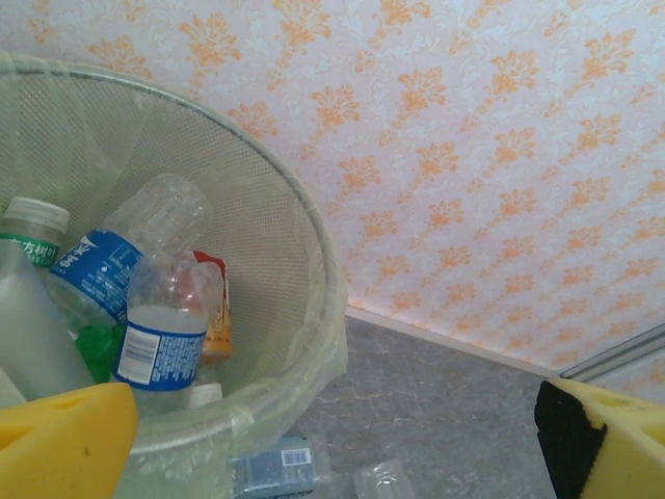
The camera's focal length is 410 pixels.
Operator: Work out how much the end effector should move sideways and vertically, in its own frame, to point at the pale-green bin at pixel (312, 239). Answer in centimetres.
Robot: left by 1.6 centimeters, then down by 5.5 centimeters
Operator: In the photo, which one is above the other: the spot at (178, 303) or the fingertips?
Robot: the spot at (178, 303)
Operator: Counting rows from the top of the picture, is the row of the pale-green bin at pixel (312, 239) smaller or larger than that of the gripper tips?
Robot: smaller
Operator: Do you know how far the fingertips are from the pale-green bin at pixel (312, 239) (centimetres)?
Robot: 21.9 centimeters
